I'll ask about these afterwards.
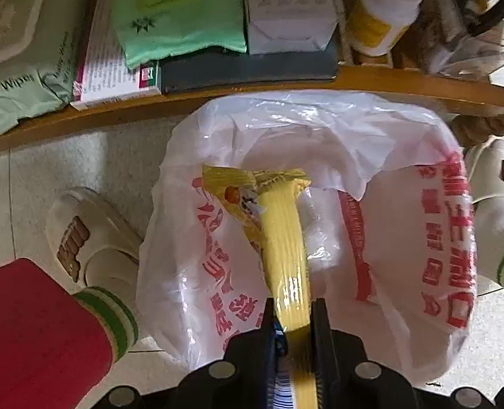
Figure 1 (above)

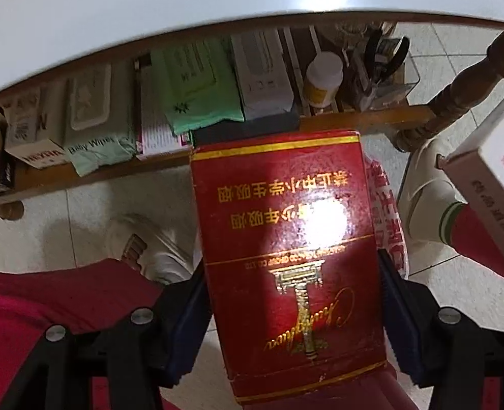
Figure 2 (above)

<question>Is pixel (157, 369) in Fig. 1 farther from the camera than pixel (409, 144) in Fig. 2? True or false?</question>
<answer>false</answer>
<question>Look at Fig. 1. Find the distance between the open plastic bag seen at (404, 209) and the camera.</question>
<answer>29.8 centimetres</answer>
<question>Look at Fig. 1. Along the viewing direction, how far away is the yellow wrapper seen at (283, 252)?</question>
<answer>9.9 centimetres</answer>
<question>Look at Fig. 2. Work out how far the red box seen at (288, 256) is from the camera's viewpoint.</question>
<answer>9.3 centimetres</answer>
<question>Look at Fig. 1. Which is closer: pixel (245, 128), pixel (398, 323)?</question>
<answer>pixel (245, 128)</answer>
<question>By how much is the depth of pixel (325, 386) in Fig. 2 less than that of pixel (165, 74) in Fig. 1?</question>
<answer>16.1 centimetres</answer>
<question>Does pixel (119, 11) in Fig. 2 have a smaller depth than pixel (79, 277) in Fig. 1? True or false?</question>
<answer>true</answer>
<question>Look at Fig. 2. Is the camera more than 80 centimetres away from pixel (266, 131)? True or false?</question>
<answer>false</answer>
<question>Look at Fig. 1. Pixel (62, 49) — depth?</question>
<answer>22.5 centimetres</answer>
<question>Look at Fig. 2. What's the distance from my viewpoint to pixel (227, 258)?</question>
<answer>9.2 centimetres</answer>
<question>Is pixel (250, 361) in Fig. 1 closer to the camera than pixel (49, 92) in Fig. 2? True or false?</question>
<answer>true</answer>
